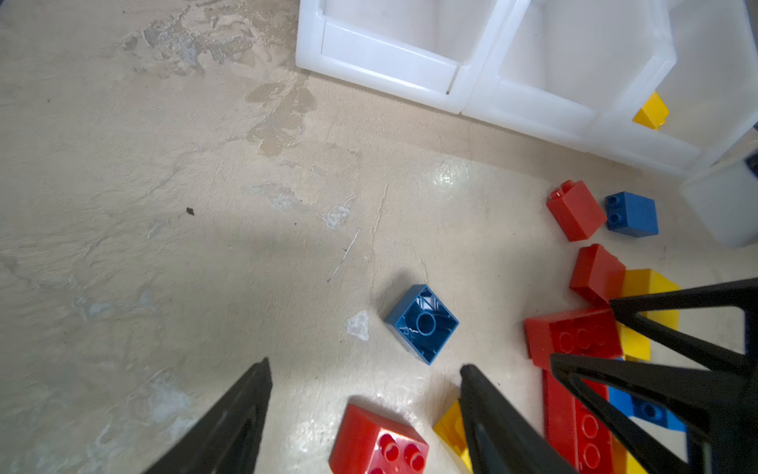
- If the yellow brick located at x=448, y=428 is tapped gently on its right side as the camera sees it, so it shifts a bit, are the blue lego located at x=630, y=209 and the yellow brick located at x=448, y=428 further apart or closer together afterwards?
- further apart
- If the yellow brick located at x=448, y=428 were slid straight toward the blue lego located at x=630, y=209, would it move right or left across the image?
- right
